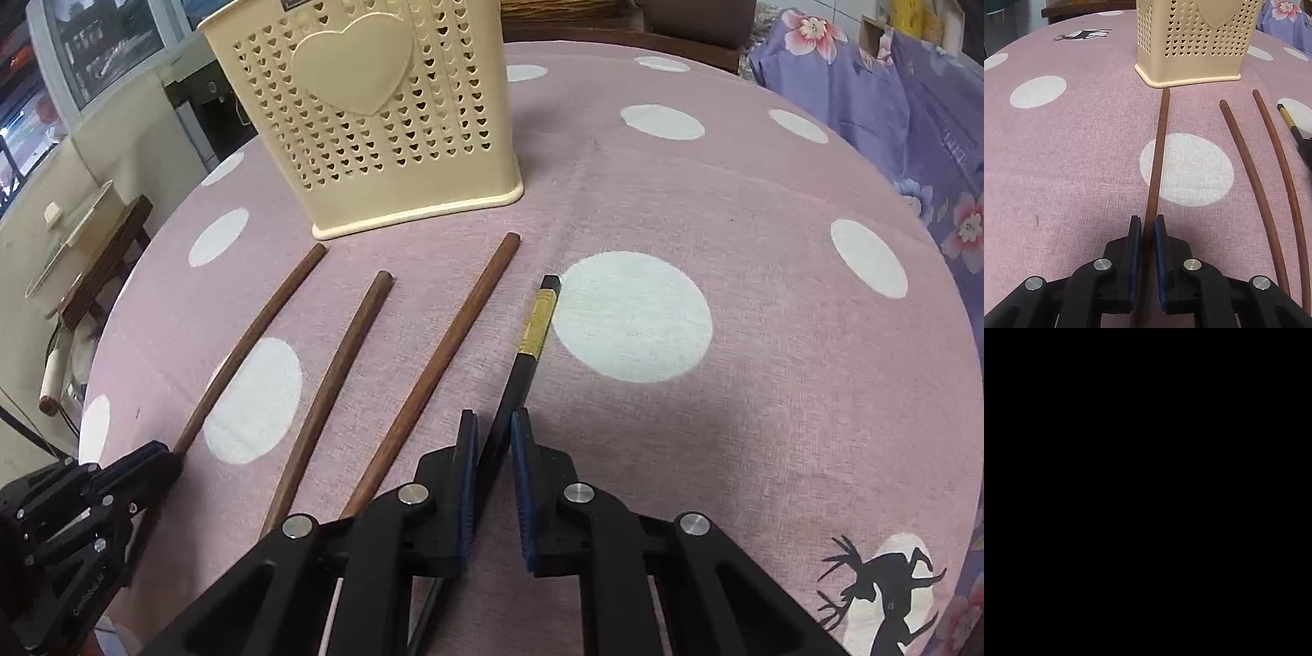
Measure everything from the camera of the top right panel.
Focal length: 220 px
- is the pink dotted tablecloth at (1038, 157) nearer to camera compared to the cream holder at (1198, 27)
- yes
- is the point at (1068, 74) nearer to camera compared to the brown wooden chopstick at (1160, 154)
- no
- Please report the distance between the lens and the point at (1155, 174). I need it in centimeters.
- It's 15.6 centimeters away.
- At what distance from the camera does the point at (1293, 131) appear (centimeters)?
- 19.6 centimeters or so.
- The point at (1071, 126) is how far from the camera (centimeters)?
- Maybe 18.5 centimeters.
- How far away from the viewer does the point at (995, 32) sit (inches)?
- Around 23.0 inches.
